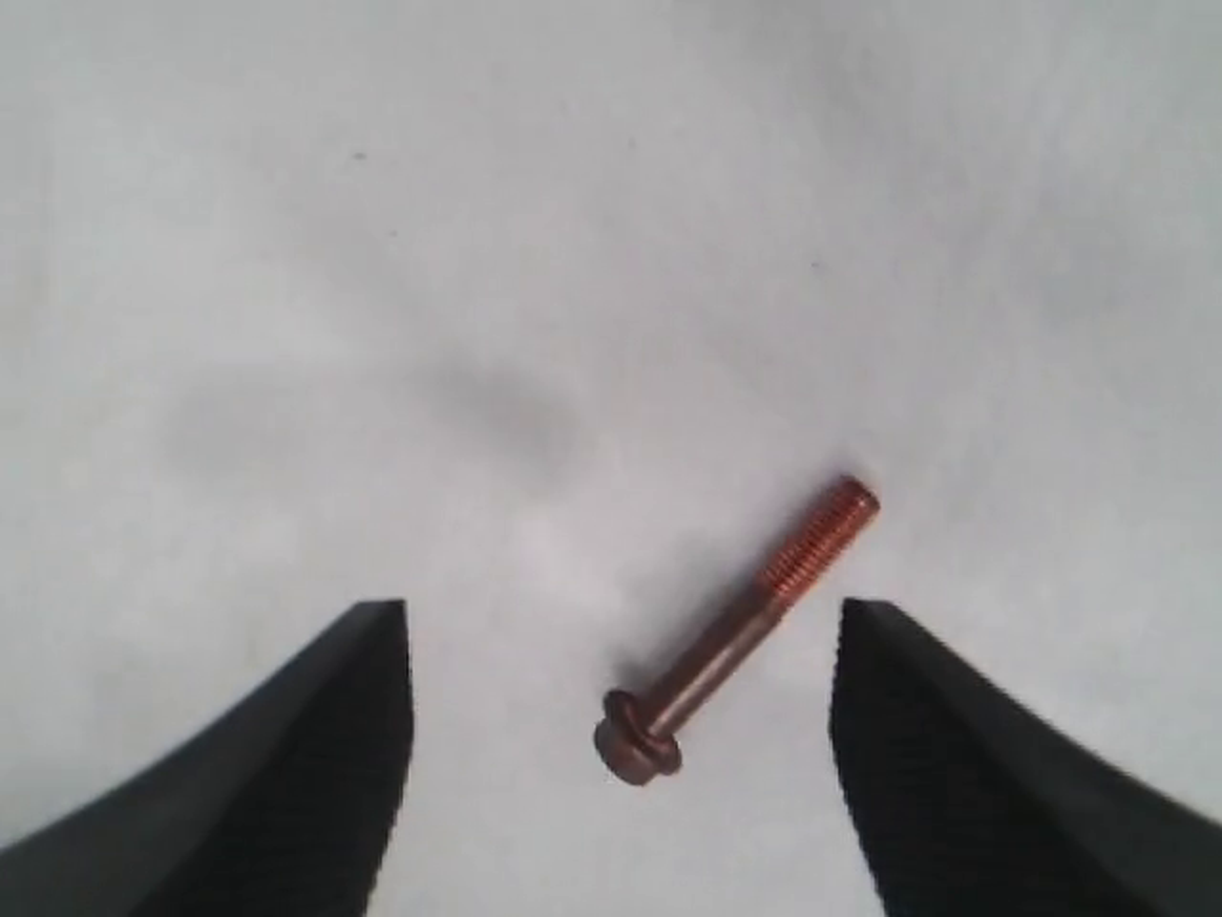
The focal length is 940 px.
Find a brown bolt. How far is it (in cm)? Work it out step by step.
Pixel: (634, 740)
Opposite edges: (613, 770), (836, 481)
Span in pixels = √((836 − 613)² + (770 − 481)²) = 365 px
Actual span ≈ 7.3 cm
Distance = focal length × actual span ÷ span in pixels = 940 × 7.3 ÷ 365 = 18.8 cm
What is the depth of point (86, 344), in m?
0.205
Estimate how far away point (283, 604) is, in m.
0.207
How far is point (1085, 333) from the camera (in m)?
0.167
